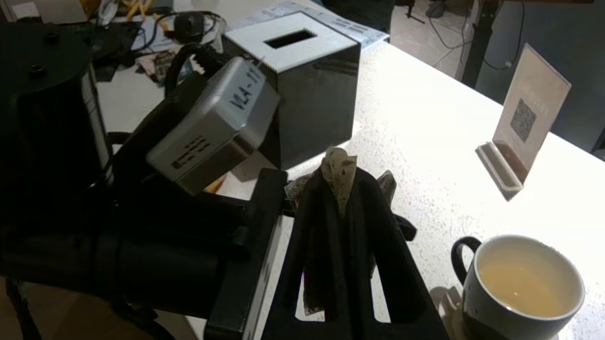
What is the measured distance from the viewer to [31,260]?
0.212 meters

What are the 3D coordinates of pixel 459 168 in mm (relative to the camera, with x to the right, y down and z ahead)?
(224, -1, 629)

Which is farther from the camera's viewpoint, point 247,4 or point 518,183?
point 247,4

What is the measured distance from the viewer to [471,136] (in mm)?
686

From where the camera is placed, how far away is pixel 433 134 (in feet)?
2.264

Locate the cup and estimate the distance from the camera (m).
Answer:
(521, 297), 0.401 m

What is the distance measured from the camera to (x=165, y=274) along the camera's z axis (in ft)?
0.675

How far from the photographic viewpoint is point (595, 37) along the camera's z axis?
149.7 centimetres

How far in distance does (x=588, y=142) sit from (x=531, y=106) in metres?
1.368

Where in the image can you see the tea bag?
[337,171]

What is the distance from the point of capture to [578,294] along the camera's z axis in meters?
0.361

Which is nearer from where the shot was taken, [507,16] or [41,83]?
[41,83]

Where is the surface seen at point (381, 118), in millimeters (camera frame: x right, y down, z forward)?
(128, -82, 724)

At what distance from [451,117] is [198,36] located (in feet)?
1.797

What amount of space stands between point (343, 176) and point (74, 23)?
1063 millimetres

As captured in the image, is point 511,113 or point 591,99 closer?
point 511,113

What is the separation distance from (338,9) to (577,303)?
3.789 feet

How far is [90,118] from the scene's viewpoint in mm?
193

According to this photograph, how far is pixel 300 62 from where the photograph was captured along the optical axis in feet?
1.848
